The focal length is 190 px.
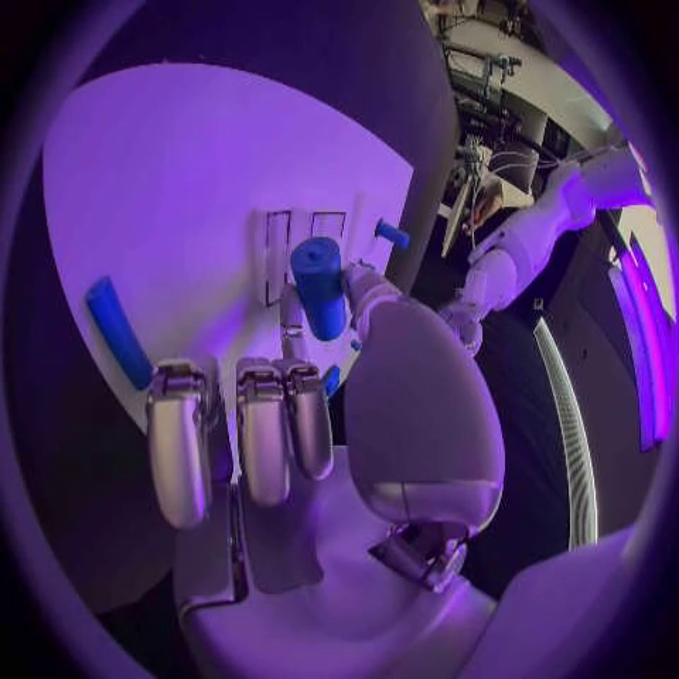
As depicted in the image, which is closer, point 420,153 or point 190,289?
point 190,289

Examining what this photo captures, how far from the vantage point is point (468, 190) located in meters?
1.082

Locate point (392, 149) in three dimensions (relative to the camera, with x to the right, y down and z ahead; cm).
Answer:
(7.1, -18.6, 18.7)

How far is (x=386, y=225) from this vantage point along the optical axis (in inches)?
8.73

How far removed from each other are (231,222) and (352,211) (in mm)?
128

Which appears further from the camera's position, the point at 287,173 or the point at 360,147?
the point at 360,147

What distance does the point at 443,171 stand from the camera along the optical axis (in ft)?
1.360

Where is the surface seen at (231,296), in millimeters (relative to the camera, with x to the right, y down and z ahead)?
(-70, -23, 118)

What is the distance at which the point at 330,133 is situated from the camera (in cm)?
11.6

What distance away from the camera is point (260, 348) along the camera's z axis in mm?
165

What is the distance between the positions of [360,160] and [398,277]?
0.337 m

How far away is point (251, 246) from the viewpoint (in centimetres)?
11.3

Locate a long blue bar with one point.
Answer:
(116,333)

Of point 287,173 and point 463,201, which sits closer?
point 287,173

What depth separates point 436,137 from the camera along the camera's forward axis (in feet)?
0.907

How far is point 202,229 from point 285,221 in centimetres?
5.8

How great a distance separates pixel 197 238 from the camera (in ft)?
0.271

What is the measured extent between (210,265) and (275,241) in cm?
4.8
